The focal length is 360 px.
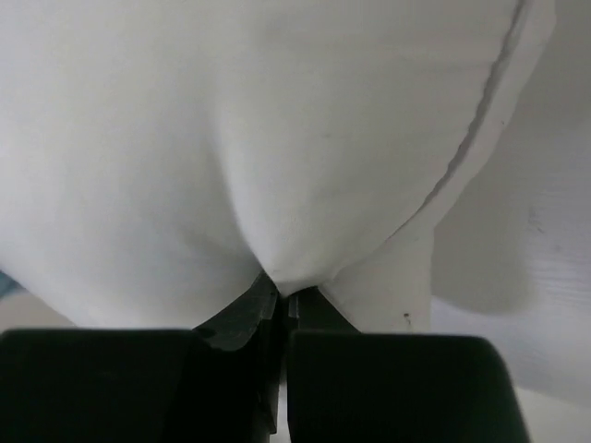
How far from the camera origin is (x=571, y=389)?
0.189 m

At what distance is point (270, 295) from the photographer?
3.95 inches

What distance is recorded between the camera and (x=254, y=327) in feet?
0.258

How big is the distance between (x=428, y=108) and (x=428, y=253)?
0.091 metres

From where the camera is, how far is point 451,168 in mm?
183

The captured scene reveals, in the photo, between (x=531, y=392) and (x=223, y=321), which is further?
(x=531, y=392)

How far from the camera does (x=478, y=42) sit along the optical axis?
0.155 metres

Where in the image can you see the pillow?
[259,138]

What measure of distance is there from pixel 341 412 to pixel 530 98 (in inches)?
7.05

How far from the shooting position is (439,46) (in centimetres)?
15.6

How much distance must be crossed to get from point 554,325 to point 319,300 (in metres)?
0.157

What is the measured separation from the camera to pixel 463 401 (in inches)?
1.17

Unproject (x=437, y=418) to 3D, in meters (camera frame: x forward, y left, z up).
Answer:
(0.029, -0.011, -0.016)

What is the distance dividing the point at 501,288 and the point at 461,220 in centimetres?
4.3

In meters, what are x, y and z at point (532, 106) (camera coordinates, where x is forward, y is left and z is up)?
(0.162, -0.103, 0.051)

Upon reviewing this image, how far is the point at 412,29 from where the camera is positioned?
15.4cm

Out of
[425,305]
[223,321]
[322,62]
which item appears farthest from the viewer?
[425,305]

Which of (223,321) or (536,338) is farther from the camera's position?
(536,338)
